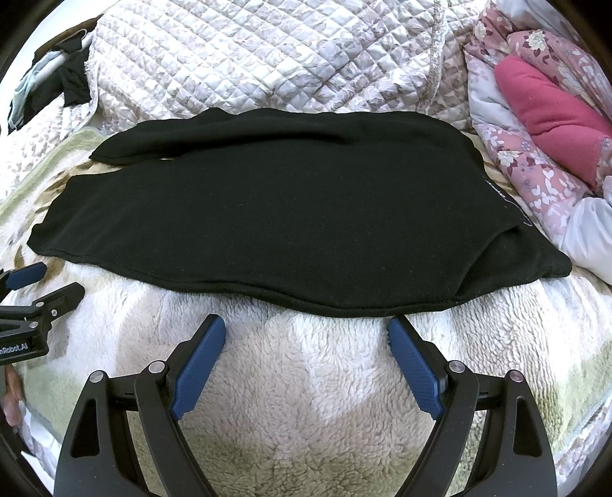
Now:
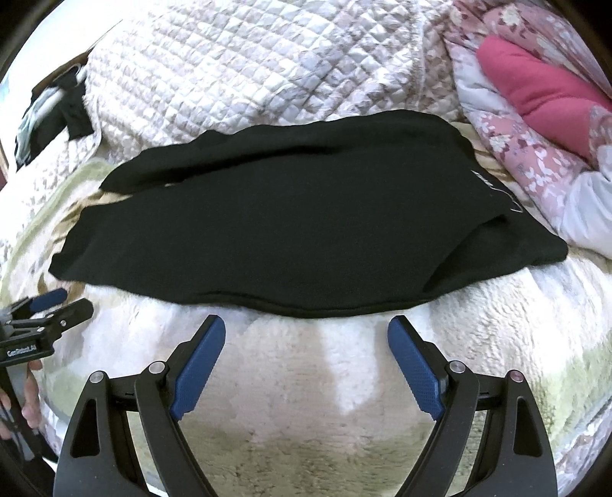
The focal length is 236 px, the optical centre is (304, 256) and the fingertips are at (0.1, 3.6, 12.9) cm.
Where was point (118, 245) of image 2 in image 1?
[105, 219]
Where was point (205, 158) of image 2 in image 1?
[207, 134]
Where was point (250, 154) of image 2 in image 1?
[256, 135]
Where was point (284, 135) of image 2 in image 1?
[293, 120]
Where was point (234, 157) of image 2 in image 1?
[239, 136]
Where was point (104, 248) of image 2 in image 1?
[90, 222]
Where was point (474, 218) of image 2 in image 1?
[488, 226]
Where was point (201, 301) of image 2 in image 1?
[198, 289]
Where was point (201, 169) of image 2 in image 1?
[202, 145]
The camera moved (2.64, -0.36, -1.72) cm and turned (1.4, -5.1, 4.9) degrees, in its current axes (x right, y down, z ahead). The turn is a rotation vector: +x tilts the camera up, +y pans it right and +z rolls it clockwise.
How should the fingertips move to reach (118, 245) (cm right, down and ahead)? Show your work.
In image 1: (105, 219)
Lens distortion: too large to triangulate
Depth by eye ≈ 19.6 cm
Right of the camera ≈ -20.2 cm
Down from the camera ≈ -1.2 cm
From the fingertips = (right, down, depth) − fingertips = (-20.2, -1.2, 19.6) − (0.1, 3.6, 12.9) = (-20.3, -4.8, 6.7) cm
Between the fingers? no
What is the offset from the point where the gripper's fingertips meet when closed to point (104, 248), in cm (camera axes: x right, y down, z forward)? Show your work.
In image 1: (90, 222)
Lens distortion: too large to triangulate
Depth by eye ≈ 19.9 cm
Right of the camera ≈ -23.1 cm
Down from the camera ≈ -0.9 cm
From the fingertips = (right, down, depth) − fingertips = (-23.1, -0.9, 19.9) − (0.1, 3.6, 12.9) = (-23.2, -4.5, 7.0) cm
Between the fingers? no
